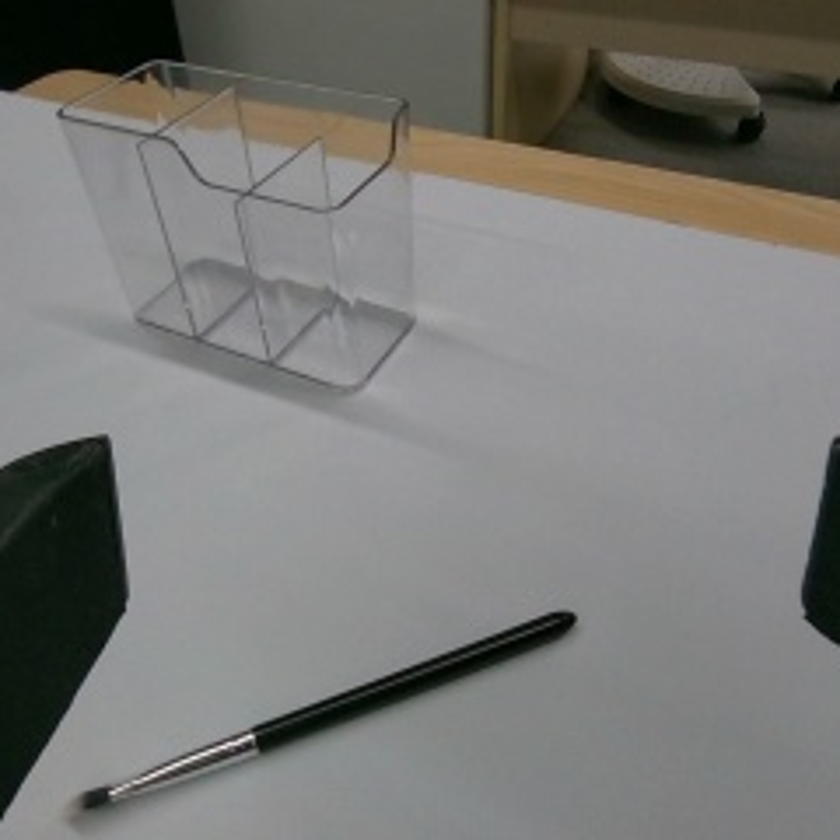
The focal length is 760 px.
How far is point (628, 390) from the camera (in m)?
0.310
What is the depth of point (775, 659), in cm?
22.5
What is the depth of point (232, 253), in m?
0.291
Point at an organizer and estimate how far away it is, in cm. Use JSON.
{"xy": [257, 218], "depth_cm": 27.1}
